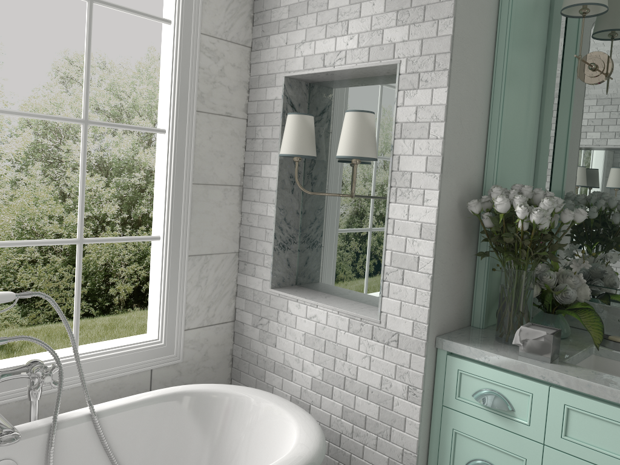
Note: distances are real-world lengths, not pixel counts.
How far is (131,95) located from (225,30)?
18.2 feet

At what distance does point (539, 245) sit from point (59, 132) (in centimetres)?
664

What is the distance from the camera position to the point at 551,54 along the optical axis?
2.56m

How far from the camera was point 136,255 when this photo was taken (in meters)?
8.11

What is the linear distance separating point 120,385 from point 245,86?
163cm

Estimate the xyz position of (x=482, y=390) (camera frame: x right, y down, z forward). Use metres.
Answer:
(0.66, 0.69, 2.06)

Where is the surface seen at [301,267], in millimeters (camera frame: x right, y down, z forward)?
(-44, 311, 2879)

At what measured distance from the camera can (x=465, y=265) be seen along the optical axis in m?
2.32

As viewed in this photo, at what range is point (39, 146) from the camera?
6.96 metres

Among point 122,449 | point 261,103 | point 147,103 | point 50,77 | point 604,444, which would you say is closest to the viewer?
point 604,444

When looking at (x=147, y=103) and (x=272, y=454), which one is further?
(x=147, y=103)

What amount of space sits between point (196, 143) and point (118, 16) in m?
5.83

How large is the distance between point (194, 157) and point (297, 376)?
3.95 feet

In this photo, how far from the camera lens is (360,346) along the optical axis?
7.77 ft

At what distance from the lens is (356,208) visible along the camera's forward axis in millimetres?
2623

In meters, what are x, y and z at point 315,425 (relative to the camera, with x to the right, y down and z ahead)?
(0.02, 0.87, 2.17)

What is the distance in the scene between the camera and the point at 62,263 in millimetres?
7317

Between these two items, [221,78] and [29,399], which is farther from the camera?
[221,78]

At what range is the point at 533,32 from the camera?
2.46m

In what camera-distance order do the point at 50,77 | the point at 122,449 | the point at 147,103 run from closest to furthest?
the point at 122,449 → the point at 50,77 → the point at 147,103

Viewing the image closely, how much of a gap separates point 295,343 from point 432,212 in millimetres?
1005

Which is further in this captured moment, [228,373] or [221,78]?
[228,373]

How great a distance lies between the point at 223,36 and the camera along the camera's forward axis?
276 centimetres
